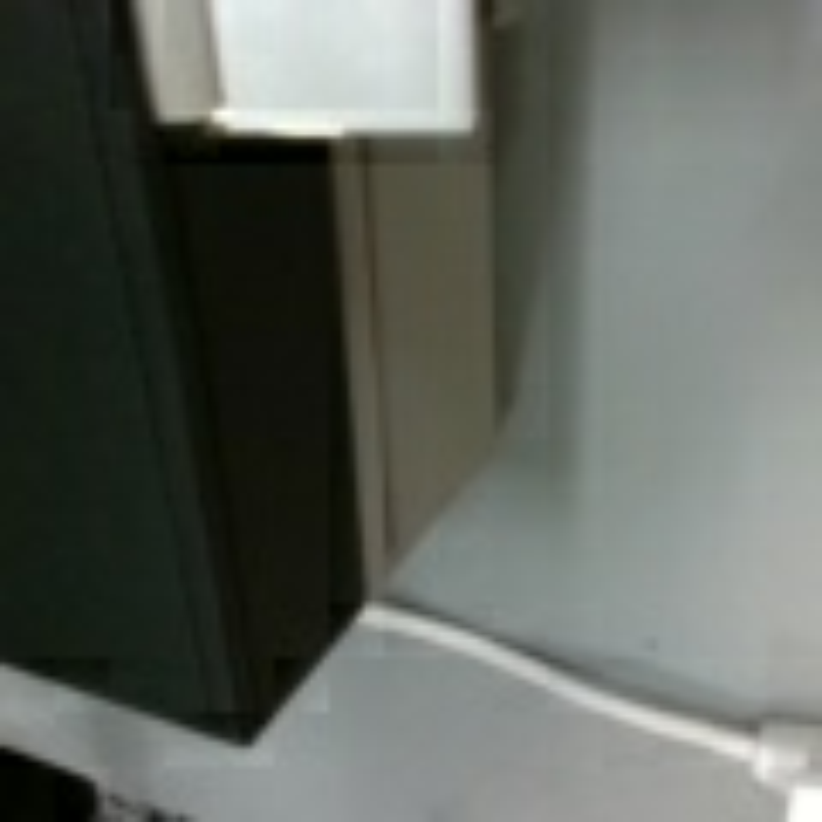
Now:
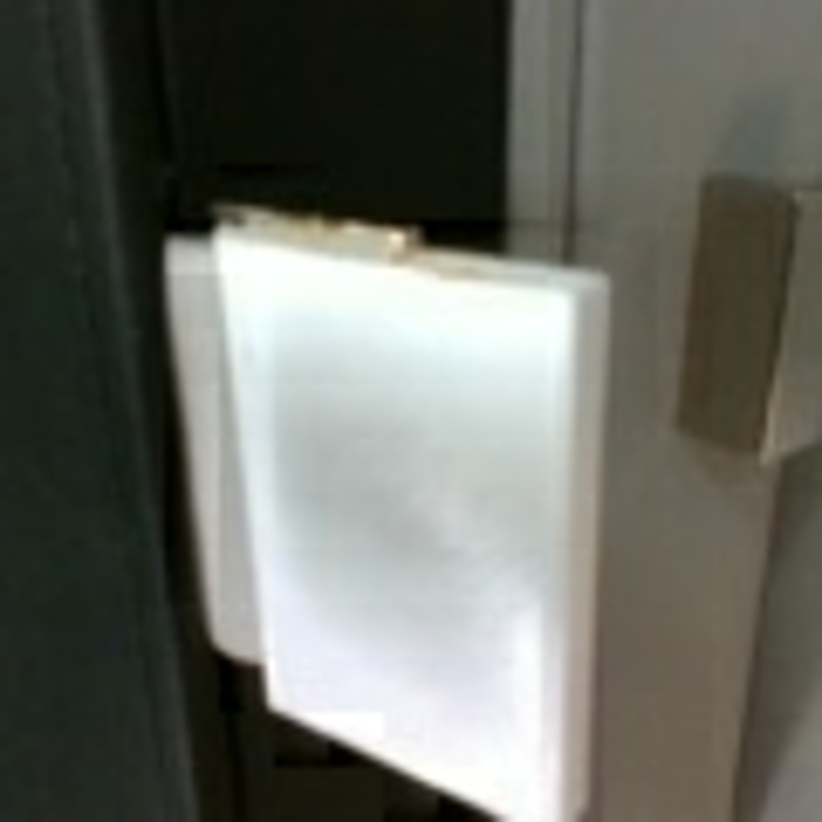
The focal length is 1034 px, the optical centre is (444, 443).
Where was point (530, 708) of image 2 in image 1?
[440, 23]
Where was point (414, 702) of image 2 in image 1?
[351, 63]
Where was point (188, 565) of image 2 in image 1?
[129, 43]
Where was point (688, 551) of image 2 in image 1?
[443, 142]
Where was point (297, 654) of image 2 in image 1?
[250, 66]
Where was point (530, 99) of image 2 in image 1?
out of view
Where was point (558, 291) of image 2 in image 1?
out of view
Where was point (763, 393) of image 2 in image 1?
out of view
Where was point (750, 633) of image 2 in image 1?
[489, 235]
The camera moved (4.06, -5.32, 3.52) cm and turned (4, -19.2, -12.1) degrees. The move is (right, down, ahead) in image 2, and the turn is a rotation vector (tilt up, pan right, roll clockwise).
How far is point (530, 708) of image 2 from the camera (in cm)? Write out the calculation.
Match in image 1: (440, 23)
Lens distortion: small
Corrected for the turn = (440, 23) rotated by (-4, 19.2, 12.1) degrees = (880, 125)
Shift in y = 125 - 708 = -583 px
Pixels from centre = 125 - 443 = -318 px
Depth = (focal length * move down - pixels from centre * move ahead) / shift = (1034 * (-5.32) - (-318) * 3.52) / (-583) = (-5500.88 - (-1119.36)) / (-583) = -4381.52 / (-583) = 7.5 cm
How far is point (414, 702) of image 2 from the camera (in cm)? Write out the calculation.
Match in image 1: (351, 63)
Lens distortion: small
Corrected for the turn = (351, 63) rotated by (-4, 19.2, 12.1) degrees = (776, 156)
Shift in y = 156 - 702 = -546 px
Pixels from centre = 156 - 443 = -287 px
Depth = (focal length * move down - pixels from centre * move ahead) / shift = (1034 * (-5.32) - (-287) * 3.52) / (-546) = (-5500.88 - (-1010.24)) / (-546) = -4490.64 / (-546) = 8.2 cm
